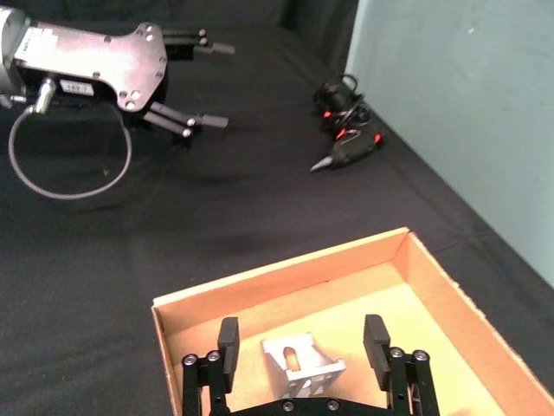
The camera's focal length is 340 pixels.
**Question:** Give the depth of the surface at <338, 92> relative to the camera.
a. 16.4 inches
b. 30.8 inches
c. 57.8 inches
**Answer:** a

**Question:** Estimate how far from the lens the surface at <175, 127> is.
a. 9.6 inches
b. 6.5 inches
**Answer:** a

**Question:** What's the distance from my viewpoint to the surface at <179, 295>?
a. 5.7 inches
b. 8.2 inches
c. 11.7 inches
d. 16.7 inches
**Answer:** b

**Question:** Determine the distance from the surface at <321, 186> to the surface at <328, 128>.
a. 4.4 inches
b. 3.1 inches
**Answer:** a

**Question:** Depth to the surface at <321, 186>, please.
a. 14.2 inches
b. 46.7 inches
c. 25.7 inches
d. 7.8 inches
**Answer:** a

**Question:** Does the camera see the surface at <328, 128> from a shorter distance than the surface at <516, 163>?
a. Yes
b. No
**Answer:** a

